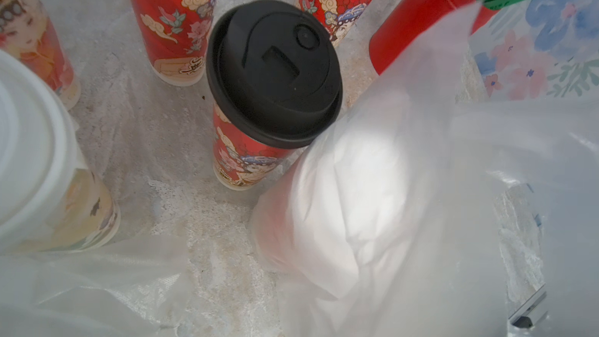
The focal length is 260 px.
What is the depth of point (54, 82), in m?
0.218
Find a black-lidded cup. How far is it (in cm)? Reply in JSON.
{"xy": [273, 74], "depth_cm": 14.3}
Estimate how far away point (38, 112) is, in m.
0.106
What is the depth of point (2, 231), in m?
0.099
